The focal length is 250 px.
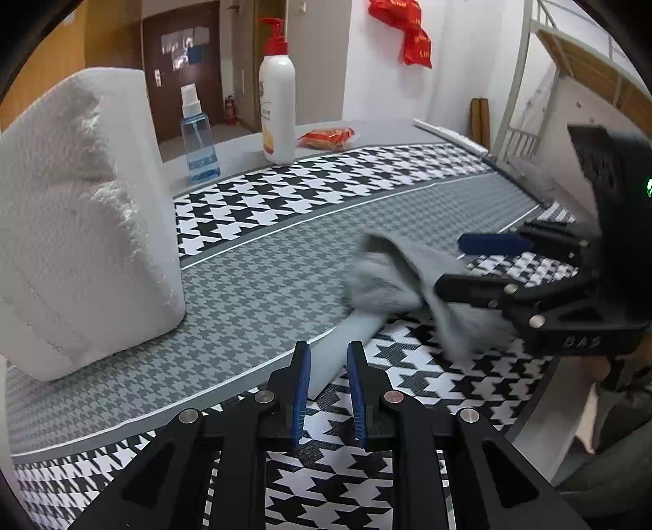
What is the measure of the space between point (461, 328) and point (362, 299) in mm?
71

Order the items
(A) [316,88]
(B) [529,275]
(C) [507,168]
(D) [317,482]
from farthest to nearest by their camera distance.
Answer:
(A) [316,88] → (C) [507,168] → (B) [529,275] → (D) [317,482]

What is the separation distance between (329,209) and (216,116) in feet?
12.316

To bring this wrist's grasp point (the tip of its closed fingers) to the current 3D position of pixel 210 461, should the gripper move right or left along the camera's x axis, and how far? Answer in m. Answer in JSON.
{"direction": "left", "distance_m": 0.037}

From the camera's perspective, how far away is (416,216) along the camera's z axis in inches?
9.32

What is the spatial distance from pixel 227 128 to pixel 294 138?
3.343 meters

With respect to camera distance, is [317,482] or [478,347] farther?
[478,347]

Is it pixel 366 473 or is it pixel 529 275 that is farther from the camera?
pixel 529 275

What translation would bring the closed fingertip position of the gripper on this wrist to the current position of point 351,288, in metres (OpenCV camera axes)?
(0.016, -0.032, 0.033)

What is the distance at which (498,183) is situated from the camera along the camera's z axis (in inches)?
13.10

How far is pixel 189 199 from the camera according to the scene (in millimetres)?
245

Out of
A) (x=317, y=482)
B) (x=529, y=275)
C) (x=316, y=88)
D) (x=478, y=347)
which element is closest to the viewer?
(x=317, y=482)

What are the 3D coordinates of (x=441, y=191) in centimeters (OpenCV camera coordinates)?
(14.4, -11.7, 27.9)

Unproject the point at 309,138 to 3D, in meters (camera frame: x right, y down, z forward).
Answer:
(-0.027, -0.215, 0.328)

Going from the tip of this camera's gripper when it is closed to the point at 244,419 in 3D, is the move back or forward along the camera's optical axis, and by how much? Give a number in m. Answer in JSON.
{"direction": "back", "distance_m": 0.066}

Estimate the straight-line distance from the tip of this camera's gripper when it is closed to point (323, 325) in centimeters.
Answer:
2.7

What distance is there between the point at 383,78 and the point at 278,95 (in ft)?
4.447

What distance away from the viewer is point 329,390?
131 mm

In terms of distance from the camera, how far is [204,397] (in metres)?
0.121

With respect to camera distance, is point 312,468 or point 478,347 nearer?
point 312,468

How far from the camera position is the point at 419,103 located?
51.93 inches

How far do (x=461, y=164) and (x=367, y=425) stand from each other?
44.1 cm

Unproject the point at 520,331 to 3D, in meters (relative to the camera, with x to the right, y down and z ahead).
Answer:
(0.092, 0.023, 0.092)

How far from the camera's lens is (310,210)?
0.232 m

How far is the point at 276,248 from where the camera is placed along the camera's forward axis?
7.79 inches

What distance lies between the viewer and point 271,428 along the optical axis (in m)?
0.066

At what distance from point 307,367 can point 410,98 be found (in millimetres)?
1793
